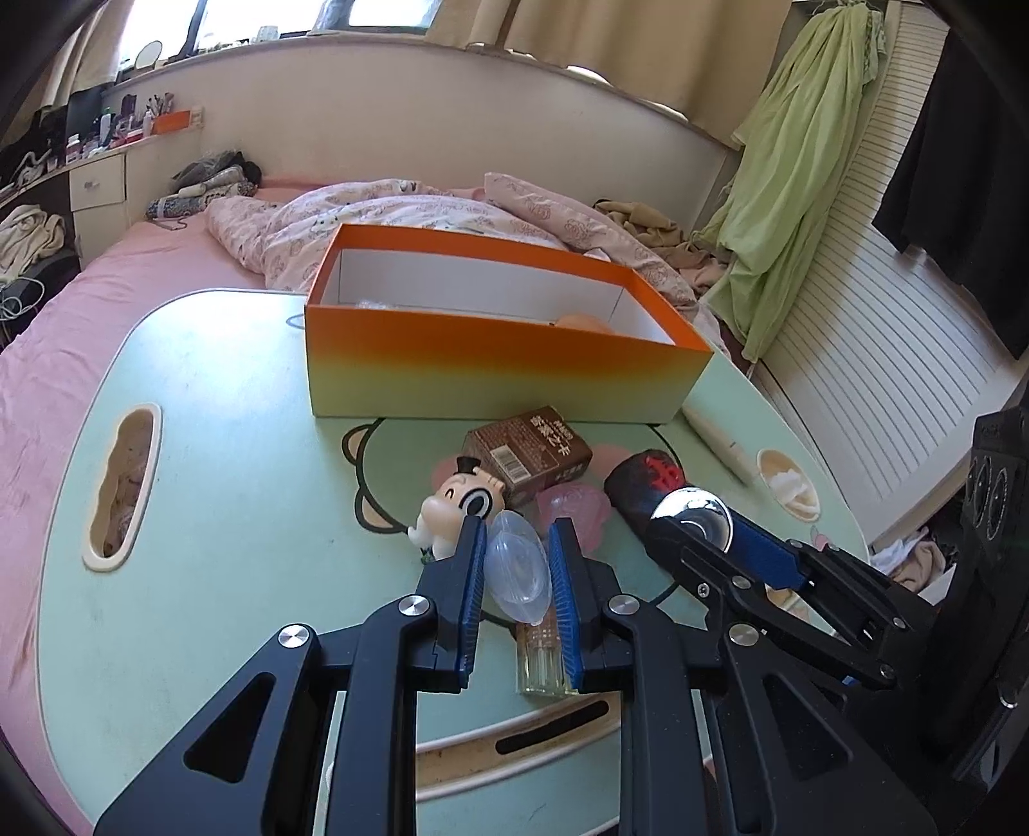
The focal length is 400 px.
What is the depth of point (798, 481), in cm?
28.1
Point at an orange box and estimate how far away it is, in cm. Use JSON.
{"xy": [419, 323], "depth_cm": 16.8}
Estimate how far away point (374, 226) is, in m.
0.237
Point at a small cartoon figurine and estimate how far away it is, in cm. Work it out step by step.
Location: (473, 492)
Opposite edges: (418, 546), (489, 473)
Size in pixels = √((489 - 418)² + (546 - 473)²) = 102 px
Physical size ≈ 4.1 cm
Distance from the camera = focal length × physical size / size in pixels = 400 × 4.1 / 102 = 16.1 cm
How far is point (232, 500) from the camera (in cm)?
14.7
